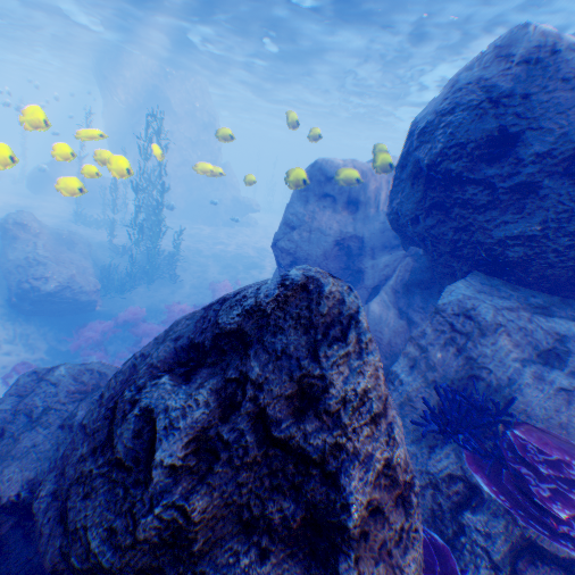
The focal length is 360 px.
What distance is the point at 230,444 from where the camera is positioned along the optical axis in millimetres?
2249

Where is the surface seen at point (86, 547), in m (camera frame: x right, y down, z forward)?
(-1.21, 1.54, 2.20)

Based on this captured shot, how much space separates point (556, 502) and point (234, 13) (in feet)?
67.8

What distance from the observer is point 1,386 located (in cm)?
1096

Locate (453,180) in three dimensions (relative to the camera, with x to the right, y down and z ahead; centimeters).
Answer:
(261, -172, 584)

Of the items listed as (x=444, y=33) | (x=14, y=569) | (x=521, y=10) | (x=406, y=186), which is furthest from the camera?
(x=444, y=33)

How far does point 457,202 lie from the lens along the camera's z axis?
594 cm

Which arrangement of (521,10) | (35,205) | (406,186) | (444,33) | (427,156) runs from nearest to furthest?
(427,156) → (406,186) → (521,10) → (444,33) → (35,205)

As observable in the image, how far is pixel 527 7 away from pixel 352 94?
58.2 ft

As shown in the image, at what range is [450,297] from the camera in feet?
18.2

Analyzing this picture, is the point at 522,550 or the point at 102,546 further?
the point at 522,550

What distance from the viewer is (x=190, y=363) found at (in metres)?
2.87

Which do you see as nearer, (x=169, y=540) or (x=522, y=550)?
(x=169, y=540)

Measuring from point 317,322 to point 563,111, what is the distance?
4.88 meters

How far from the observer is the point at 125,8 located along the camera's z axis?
18.1 metres

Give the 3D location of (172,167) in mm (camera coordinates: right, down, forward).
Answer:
(-10270, -10655, 30918)

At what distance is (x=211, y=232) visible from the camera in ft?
97.1

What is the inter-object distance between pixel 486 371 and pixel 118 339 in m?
13.8

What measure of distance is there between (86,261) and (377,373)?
60.9 feet

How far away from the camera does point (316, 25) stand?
16.7 m

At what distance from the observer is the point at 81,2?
18.2m

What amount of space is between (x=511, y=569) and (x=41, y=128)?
10.8m
